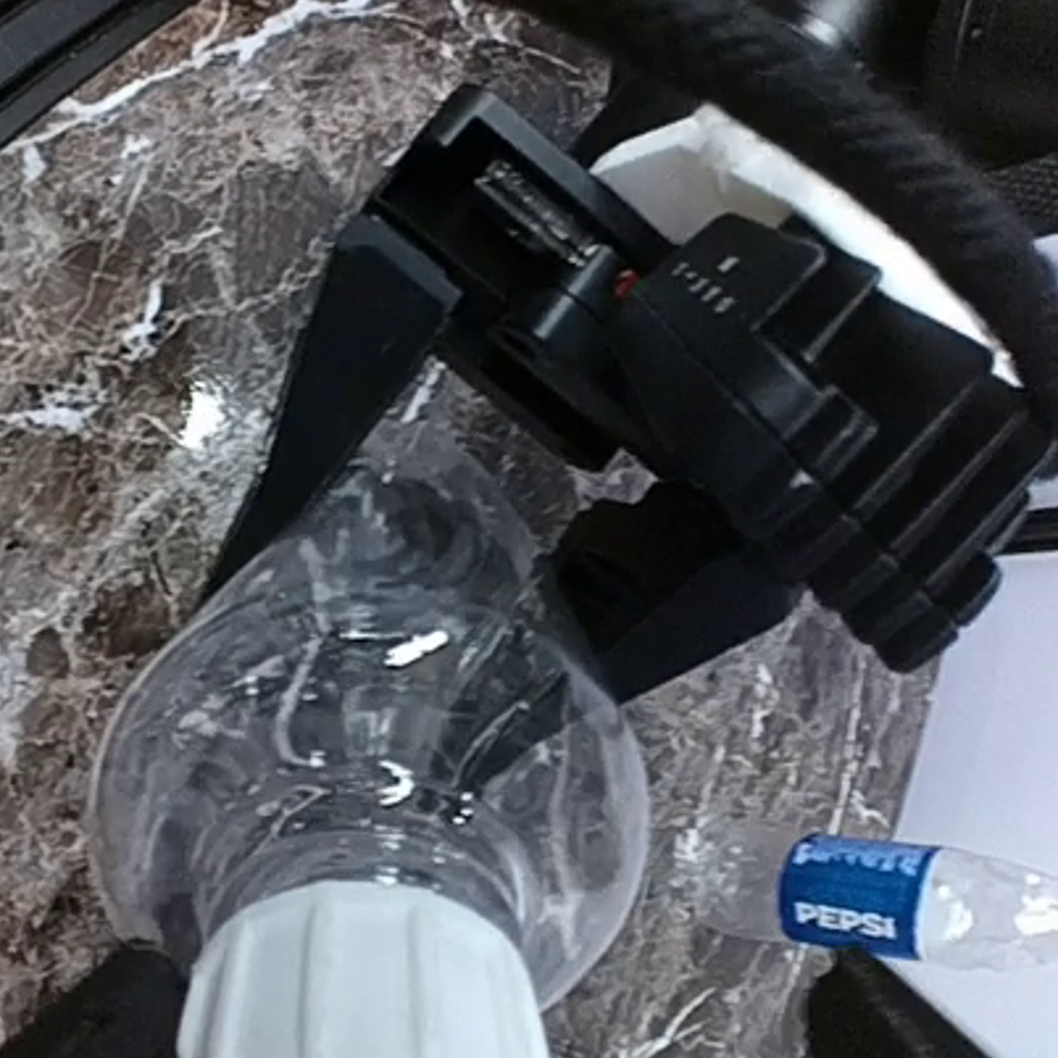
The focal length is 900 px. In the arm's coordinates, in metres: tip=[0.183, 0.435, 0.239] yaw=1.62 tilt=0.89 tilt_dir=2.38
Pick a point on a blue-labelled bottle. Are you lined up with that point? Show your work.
Blue-labelled bottle: pixel (901, 901)
Spot straight below the gripper: (37, 767)
Error right in the picture: about 0.318 m
Error up in the picture: about -0.078 m
Picture right, in the arm's axes = (cos(yaw), sin(yaw)) = (cos(1.62), sin(1.62)) = (-0.049, 0.999)
Picture up, in the arm's axes = (-sin(yaw), cos(yaw)) = (-0.999, -0.049)
Move = error right * picture right + error up * picture up = 0.318 * (-0.049, 0.999) + (-0.078) * (-0.999, -0.049) = (0.062, 0.322) m
Goal = tip + move = (0.183, 0.435) + (0.062, 0.322) = (0.245, 0.757) m
Distance to move = sqrt(0.062^2 + 0.322^2) = 0.328 m
Lined up (within 0.02 m)? 0.328 >= 0.02, so no
